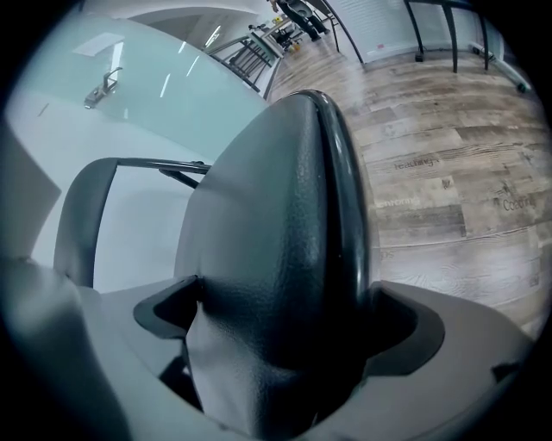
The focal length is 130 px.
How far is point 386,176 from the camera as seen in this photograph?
1.204 feet

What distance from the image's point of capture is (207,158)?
0.566 metres

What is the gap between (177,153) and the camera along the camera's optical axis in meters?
0.534

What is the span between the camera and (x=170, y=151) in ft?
1.661

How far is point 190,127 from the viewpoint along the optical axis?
49.1 centimetres

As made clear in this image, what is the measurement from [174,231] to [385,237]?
0.832 metres

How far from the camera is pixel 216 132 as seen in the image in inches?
23.79

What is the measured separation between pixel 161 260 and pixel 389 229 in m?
0.885

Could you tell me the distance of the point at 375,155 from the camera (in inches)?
15.94

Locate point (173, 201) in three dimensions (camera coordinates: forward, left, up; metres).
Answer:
(0.518, 0.482, 0.077)

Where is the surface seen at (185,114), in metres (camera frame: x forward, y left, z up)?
(0.464, 0.455, 0.520)

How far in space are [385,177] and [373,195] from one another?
0.081 metres

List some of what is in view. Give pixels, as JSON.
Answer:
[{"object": "seat", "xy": [276, 215]}]

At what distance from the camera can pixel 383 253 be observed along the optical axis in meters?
0.329
